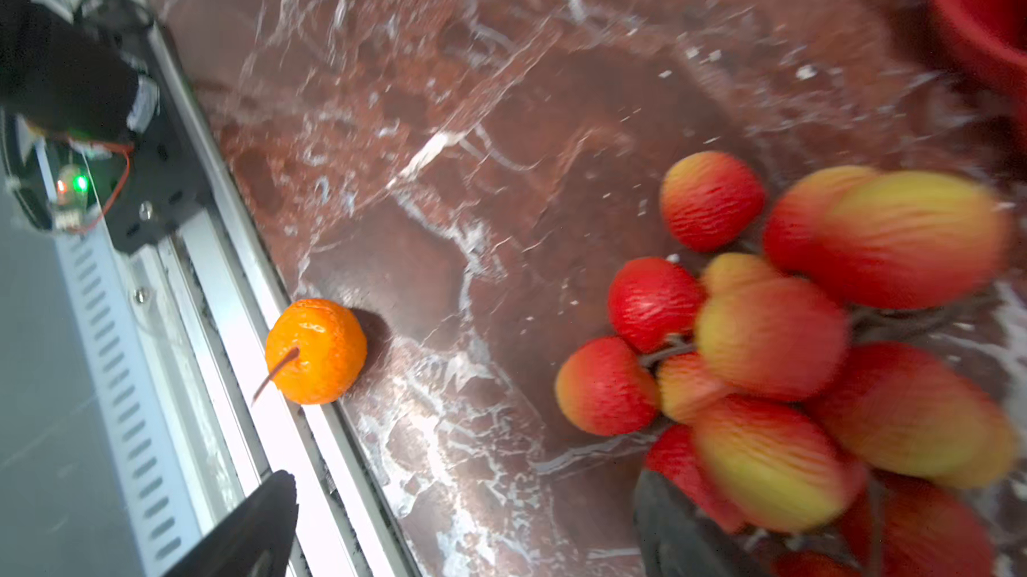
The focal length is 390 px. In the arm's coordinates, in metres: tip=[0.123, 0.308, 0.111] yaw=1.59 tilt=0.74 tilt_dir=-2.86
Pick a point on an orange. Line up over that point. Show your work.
Orange: at (317, 327)
Going straight down, the gripper lands at: (506, 425)
Gap right in the picture ≈ -0.088 m
Gap up in the picture ≈ 0.044 m
Picture right, in the arm's axes = (cos(yaw), sin(yaw)) = (cos(1.59), sin(1.59)) = (-0.019, 1.000)
Picture up, in the arm's axes = (-sin(yaw), cos(yaw)) = (-1.000, -0.019)
Move = gap right × picture right + gap up × picture up = -0.088 × (-0.019, 1.000) + 0.044 × (-1.000, -0.019) = (-0.042, -0.089) m
Goal = tip + move = (0.123, 0.308) + (-0.042, -0.089) = (0.081, 0.219) m
Length of the move = √((-0.042)² + (-0.089)²) = 0.098 m
Lined up already (within 0.02 m)? 0.098 ≥ 0.02, so no
